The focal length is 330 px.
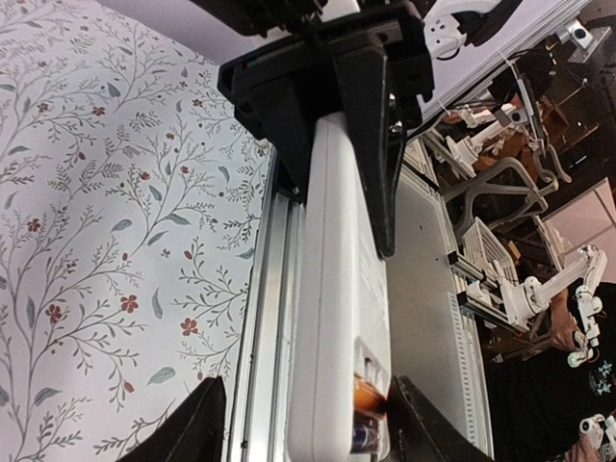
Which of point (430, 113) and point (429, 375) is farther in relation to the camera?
point (430, 113)

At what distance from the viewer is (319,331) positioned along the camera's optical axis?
73 millimetres

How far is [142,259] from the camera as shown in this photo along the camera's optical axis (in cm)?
30.1

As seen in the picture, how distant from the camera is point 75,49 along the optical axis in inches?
14.13

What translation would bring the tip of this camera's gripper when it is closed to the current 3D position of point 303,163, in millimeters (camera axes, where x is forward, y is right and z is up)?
(33, -1, 77)

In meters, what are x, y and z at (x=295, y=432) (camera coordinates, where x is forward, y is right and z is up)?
(0.060, -0.002, -0.044)

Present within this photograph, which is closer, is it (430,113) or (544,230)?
(430,113)

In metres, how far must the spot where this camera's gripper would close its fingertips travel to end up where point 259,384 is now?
0.250

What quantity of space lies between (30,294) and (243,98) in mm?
252

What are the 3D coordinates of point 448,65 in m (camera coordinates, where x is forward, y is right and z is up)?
(0.592, 0.301, 0.337)

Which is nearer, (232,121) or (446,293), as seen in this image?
(232,121)

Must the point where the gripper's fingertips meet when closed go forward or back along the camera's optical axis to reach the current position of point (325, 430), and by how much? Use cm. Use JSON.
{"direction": "back", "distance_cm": 3.5}

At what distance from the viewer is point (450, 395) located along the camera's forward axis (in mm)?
494

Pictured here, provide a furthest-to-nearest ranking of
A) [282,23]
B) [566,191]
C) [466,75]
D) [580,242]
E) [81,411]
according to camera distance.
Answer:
[566,191] → [580,242] → [466,75] → [81,411] → [282,23]

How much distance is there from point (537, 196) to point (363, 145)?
1.769 m

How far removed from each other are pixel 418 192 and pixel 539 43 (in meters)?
0.484

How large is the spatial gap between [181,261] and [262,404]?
0.563ft

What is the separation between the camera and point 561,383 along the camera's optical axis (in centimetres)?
62.7

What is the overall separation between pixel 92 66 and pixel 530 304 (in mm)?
1137

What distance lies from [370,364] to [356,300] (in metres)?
0.020

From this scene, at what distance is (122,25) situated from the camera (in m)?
0.448

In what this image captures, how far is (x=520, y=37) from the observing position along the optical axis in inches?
19.67

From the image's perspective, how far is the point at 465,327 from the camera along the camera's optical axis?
64.1cm

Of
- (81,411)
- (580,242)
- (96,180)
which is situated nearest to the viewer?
(81,411)

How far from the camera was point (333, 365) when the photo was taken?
0.067 meters

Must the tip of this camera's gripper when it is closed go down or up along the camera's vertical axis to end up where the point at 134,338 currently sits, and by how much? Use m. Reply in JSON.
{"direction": "down", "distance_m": 0.049}

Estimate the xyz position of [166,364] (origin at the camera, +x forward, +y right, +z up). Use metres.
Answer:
(0.265, -0.127, -0.127)
